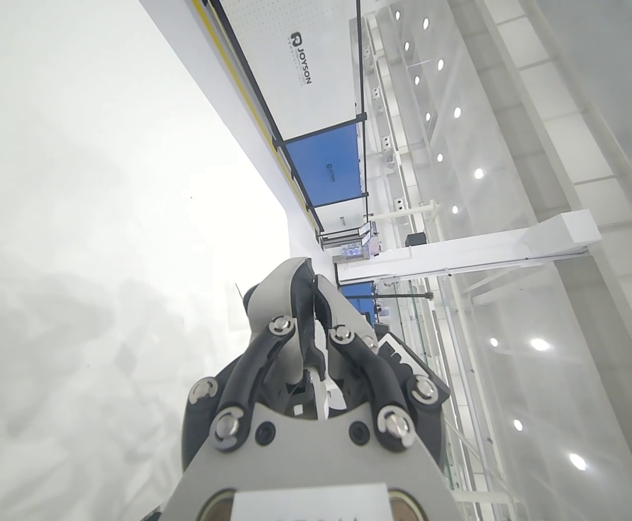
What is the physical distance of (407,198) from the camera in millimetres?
5319

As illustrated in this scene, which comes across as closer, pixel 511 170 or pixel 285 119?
pixel 285 119

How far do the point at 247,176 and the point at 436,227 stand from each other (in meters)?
5.66

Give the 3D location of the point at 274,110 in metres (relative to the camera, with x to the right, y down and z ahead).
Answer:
(-0.372, -1.563, 2.096)

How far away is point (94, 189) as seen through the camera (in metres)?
0.20

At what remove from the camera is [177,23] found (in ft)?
3.88

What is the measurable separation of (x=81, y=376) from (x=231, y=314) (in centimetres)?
21.8

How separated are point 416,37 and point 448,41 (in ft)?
3.84

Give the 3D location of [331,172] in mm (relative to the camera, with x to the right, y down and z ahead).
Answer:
(235, -1359, 2930)

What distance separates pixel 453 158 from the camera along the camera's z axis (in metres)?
4.57

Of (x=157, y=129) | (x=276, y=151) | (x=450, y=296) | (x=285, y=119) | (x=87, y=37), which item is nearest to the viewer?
(x=87, y=37)

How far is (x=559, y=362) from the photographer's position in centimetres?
275.8

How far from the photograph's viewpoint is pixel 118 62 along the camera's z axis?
23.7 cm

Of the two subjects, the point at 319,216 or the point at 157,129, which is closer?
the point at 157,129

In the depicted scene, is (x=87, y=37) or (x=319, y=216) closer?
(x=87, y=37)

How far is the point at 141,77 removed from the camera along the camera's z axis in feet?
0.87

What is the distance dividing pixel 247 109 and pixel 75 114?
2130 mm

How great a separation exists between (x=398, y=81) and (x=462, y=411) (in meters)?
7.78

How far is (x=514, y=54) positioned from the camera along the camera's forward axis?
110.85 inches

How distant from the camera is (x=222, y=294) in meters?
0.37

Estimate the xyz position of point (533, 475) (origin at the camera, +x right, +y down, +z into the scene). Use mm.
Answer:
(3324, 3021, 3154)

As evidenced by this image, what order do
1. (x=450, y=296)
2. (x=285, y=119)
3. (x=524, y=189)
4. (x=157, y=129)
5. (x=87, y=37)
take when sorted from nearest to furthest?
(x=87, y=37), (x=157, y=129), (x=285, y=119), (x=524, y=189), (x=450, y=296)

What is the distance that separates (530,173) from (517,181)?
16.3 cm
